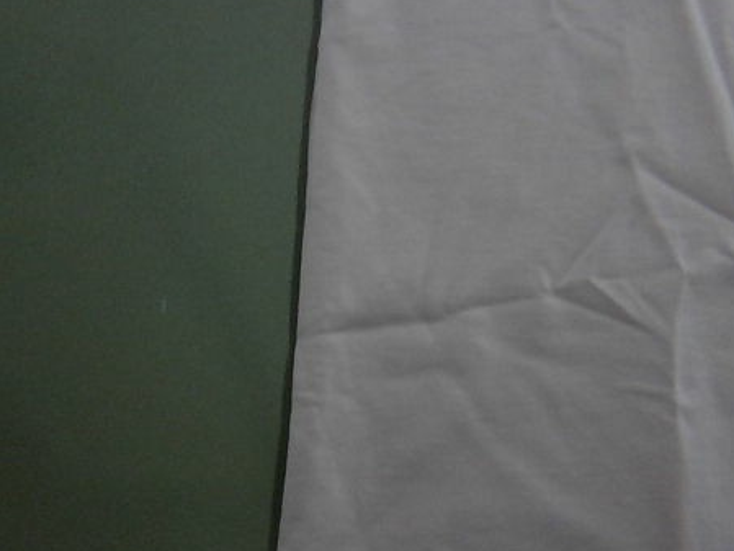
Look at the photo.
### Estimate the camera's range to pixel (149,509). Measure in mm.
180

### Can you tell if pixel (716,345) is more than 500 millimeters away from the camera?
no

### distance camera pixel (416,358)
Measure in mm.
197

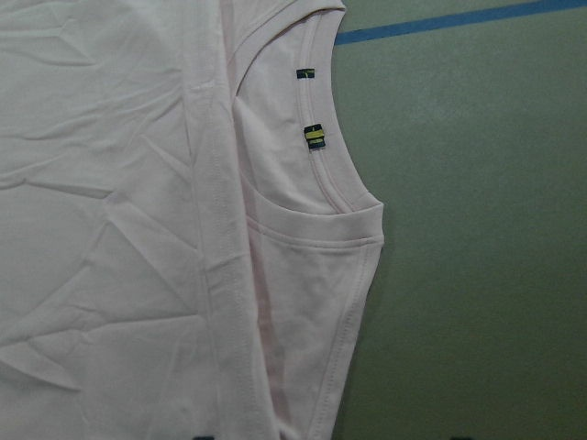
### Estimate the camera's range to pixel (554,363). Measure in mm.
216

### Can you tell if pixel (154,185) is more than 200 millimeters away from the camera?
yes

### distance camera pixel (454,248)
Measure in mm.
242

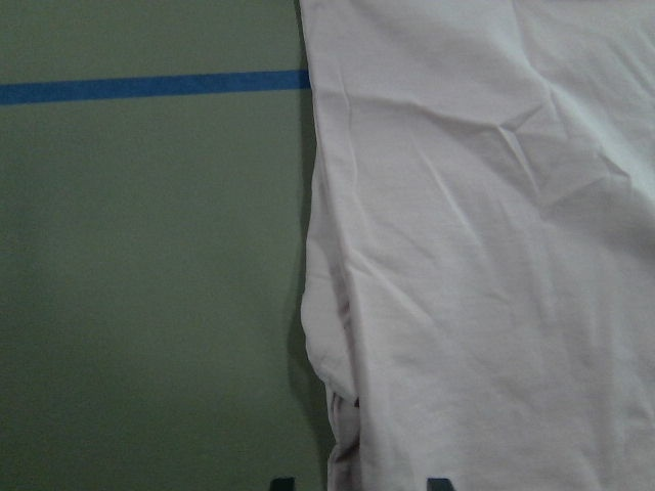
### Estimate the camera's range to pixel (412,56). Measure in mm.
219

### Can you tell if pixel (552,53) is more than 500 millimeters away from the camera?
no

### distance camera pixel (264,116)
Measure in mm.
209

